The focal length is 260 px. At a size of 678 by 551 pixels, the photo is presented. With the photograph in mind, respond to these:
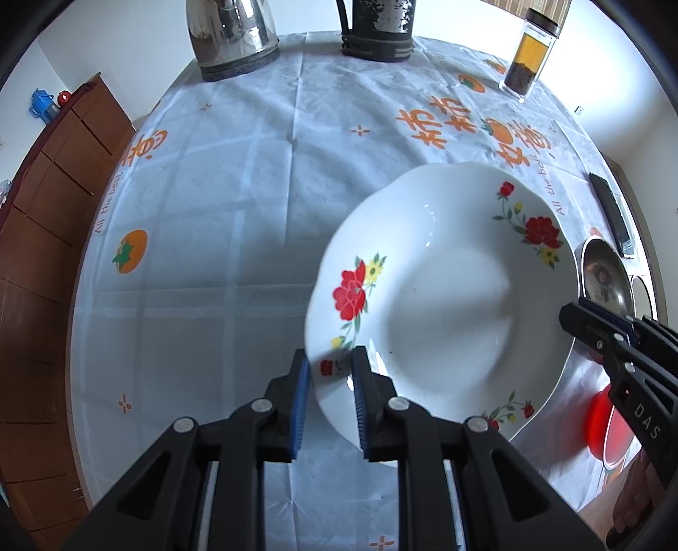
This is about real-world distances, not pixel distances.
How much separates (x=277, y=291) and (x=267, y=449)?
151 mm

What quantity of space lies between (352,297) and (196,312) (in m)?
0.151

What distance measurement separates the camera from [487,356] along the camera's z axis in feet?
0.465

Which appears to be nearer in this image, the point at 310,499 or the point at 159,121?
the point at 310,499

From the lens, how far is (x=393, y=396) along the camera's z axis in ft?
0.274

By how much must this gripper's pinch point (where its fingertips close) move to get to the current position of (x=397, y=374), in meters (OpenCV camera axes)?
(0.038, 0.014, 0.009)

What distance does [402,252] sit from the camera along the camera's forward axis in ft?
0.430

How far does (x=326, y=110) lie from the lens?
0.268 m

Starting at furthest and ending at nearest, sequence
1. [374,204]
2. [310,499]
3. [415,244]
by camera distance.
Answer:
[310,499] → [415,244] → [374,204]

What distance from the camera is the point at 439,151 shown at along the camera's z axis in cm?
24.4

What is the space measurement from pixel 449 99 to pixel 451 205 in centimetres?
30.6

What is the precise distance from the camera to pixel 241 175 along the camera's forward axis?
0.793 feet

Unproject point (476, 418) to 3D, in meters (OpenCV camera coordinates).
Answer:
(0.046, 0.041, 0.065)

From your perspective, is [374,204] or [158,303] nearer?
[374,204]

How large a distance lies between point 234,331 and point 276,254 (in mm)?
73

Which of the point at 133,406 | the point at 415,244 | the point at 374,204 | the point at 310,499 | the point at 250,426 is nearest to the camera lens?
the point at 250,426

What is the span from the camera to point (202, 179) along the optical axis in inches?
9.59

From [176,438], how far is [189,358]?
0.513 ft

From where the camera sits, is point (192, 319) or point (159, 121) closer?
point (192, 319)

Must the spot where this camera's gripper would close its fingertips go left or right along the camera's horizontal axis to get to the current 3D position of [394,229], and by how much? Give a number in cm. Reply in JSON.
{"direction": "right", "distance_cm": 3.1}

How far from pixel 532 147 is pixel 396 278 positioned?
35.8 centimetres

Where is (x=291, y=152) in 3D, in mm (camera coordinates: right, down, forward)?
(-43, -147, 248)

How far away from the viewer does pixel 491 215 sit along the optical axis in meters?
0.124

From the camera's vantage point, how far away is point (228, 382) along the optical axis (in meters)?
0.186

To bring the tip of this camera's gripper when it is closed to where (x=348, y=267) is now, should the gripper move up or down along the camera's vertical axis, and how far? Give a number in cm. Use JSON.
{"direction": "up", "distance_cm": 4.5}

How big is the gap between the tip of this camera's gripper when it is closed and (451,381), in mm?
78

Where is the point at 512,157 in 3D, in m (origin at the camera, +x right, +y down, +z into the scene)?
(0.238, -0.174, 0.247)
